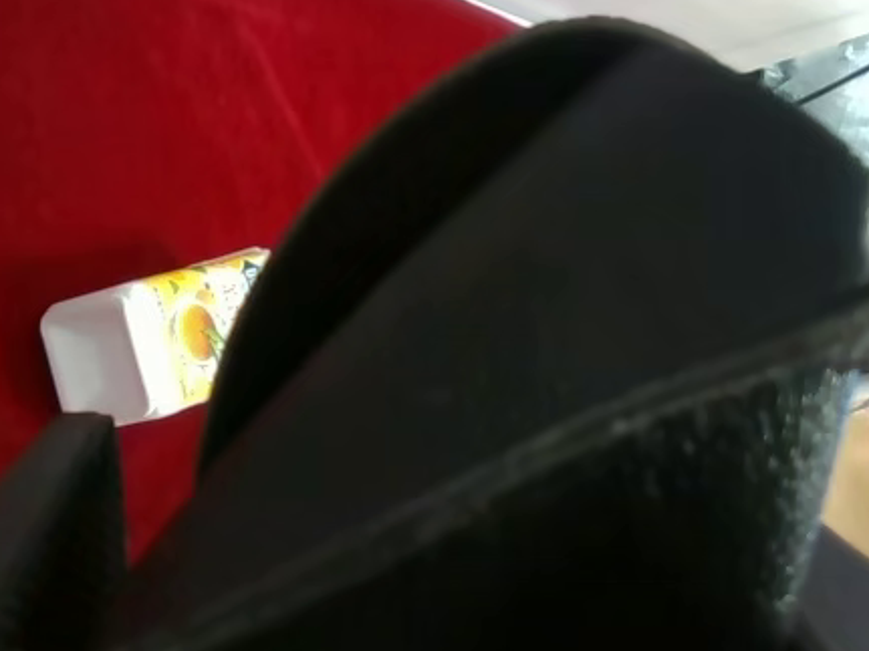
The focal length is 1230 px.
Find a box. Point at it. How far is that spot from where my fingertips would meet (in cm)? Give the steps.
Where the fingertips would meet: at (364, 496), depth: about 12.0 cm
Box: at (150, 329), depth: about 37.1 cm
Ahead = object depth - fingertip depth = 37.1 - 12.0 = 25.1 cm
Right of the fingertips: about -5.7 cm
Down from the fingertips: about 0.8 cm
Distance = sqrt(ahead^2 + right^2 + down^2) = sqrt(25.1^2 + (-5.7)^2 + 0.8^2) = 25.8 cm
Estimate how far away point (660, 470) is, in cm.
6.7
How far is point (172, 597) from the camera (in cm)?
7.7
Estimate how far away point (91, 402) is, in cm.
38.0
